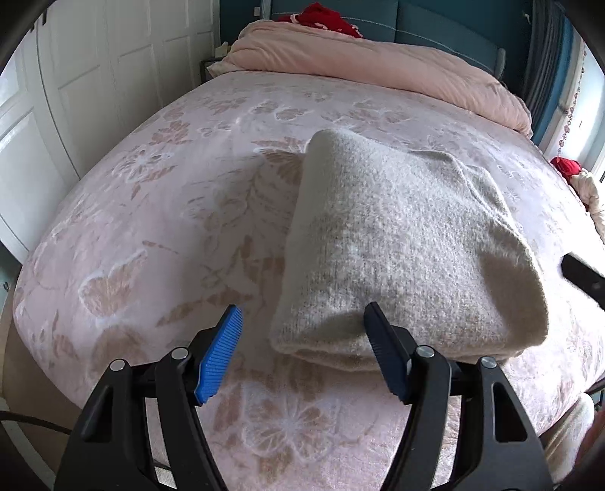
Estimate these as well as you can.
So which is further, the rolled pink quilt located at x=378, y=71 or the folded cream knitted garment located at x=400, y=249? rolled pink quilt
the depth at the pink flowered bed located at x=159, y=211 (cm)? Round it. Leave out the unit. 23
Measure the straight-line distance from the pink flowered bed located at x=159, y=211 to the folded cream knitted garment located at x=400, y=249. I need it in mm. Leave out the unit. 245
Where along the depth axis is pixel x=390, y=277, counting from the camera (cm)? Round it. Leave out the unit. 13
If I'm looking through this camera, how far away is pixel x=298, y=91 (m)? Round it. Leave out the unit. 0.52
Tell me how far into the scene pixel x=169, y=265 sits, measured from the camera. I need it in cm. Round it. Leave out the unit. 19
